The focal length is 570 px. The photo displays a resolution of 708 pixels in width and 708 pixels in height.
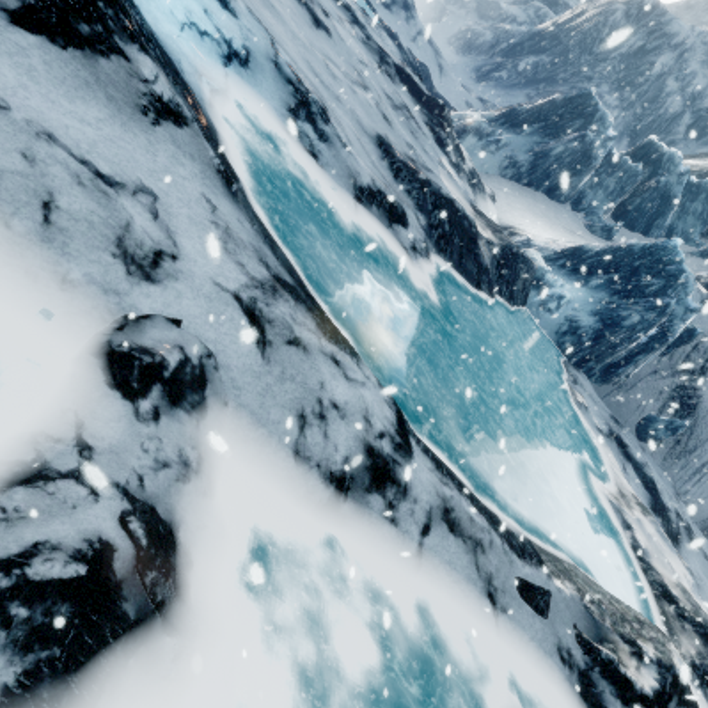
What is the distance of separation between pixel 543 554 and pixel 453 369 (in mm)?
4462

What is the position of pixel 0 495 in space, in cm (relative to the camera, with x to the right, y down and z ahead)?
(-194, 77, 280)

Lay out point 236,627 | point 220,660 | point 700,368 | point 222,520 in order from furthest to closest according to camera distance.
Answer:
point 700,368 > point 222,520 > point 236,627 > point 220,660

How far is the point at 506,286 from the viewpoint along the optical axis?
71.9ft

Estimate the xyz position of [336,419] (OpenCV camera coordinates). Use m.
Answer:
(-0.21, 0.72, 5.95)

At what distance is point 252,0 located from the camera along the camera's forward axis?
1464 centimetres

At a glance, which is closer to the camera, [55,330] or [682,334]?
[55,330]

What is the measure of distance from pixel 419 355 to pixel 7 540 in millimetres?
9268

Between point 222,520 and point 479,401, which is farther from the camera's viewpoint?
point 479,401

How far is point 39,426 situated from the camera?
11.2 ft

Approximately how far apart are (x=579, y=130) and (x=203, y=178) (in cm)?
3796

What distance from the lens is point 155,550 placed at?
10.7 ft

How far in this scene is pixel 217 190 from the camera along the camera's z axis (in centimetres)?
667

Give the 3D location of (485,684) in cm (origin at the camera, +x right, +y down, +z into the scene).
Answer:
(146, 372, 617)

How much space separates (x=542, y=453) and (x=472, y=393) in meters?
3.24

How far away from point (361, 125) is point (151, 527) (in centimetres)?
1549

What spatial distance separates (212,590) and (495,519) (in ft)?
19.0

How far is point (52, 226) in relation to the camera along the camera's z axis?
434cm

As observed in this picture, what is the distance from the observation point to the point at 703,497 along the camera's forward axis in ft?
94.7

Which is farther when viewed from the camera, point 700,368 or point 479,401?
point 700,368

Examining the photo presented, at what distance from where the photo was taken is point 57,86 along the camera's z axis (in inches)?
203

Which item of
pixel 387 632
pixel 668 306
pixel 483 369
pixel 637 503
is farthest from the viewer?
pixel 668 306

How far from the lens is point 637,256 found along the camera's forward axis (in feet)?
98.0
